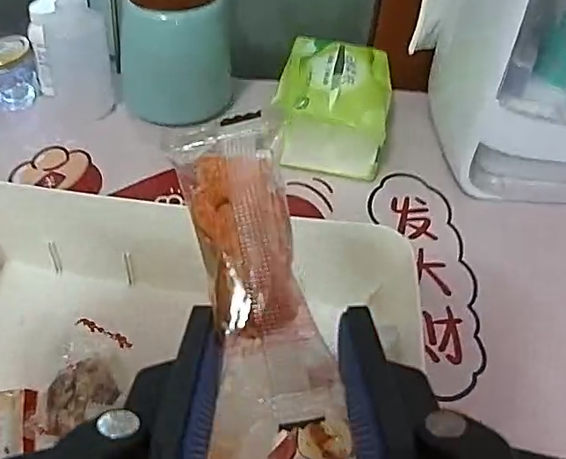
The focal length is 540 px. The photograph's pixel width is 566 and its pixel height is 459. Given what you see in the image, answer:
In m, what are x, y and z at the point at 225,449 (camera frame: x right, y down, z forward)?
(-0.031, 0.123, 0.280)

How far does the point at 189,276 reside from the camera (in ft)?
1.234

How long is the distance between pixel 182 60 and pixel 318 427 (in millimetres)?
337

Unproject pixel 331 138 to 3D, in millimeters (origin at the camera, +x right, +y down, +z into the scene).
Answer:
(42, -78, 457)

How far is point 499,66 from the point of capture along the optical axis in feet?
1.212

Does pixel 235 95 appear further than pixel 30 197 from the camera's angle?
Yes

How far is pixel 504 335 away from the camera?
0.388 meters

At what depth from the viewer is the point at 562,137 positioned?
0.396m

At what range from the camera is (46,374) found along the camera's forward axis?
1.098 ft

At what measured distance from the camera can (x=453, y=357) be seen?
374 millimetres

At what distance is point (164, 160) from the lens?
48.2cm

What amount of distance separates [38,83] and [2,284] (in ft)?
0.833

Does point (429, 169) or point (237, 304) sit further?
point (429, 169)

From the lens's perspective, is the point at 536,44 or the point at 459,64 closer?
the point at 536,44

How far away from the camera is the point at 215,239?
0.130m

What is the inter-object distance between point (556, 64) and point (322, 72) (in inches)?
8.20

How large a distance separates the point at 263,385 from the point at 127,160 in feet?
1.299

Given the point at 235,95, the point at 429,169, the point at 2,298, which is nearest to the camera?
the point at 2,298

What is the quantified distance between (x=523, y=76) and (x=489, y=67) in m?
0.042

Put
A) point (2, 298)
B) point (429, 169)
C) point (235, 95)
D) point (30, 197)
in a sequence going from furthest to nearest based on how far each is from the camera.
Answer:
1. point (235, 95)
2. point (429, 169)
3. point (2, 298)
4. point (30, 197)

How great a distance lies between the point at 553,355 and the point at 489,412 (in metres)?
0.079

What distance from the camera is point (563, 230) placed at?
464 millimetres

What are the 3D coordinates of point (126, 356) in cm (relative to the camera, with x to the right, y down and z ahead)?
(-9.9, 8.3, 32.7)
